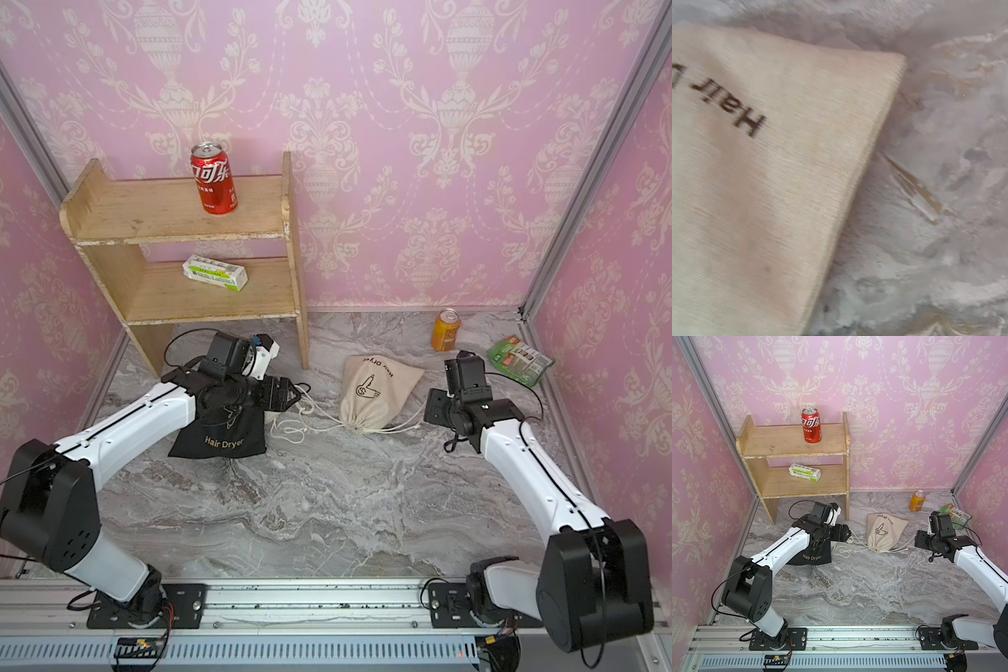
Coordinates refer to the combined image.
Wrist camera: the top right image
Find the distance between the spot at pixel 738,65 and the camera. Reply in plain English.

The distance between the camera and the spot at pixel 738,65 comes out to 23.4 centimeters.

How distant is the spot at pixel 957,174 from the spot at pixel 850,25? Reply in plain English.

A straight line from the spot at pixel 850,25 to the spot at pixel 957,174 would be 12.7 centimeters long.

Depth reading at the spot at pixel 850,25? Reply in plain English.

The spot at pixel 850,25 sits 29.0 centimeters from the camera.

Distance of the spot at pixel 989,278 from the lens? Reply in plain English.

The distance between the lens and the spot at pixel 989,278 is 20.2 centimeters.

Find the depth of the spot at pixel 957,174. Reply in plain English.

The spot at pixel 957,174 appears at a camera distance of 22.8 centimeters.

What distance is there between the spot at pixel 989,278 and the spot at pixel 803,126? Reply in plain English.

From the spot at pixel 989,278 to the spot at pixel 803,126 it is 12.6 centimeters.

